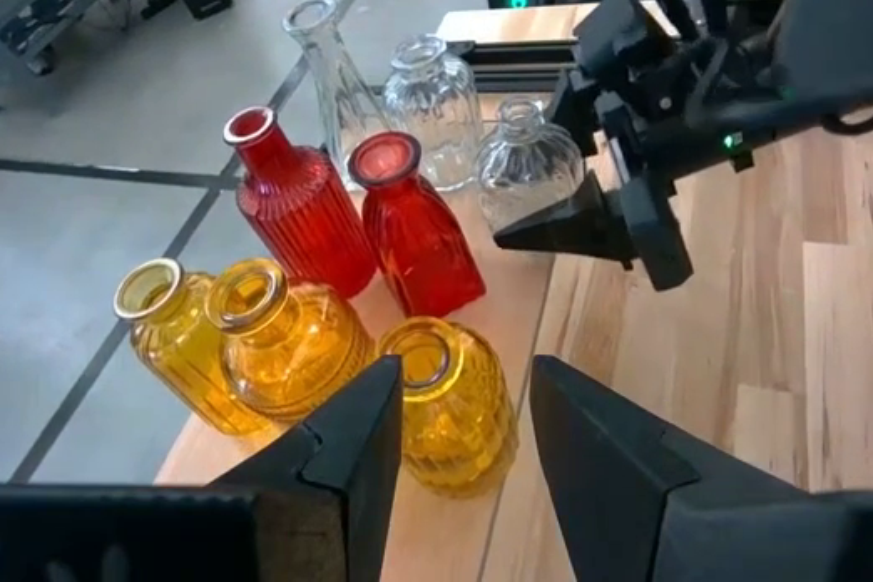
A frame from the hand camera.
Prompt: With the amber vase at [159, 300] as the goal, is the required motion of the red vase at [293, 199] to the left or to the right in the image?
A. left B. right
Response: A

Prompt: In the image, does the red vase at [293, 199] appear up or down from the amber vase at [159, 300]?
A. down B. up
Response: B

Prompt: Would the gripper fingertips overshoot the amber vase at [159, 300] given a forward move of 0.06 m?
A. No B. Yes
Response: A

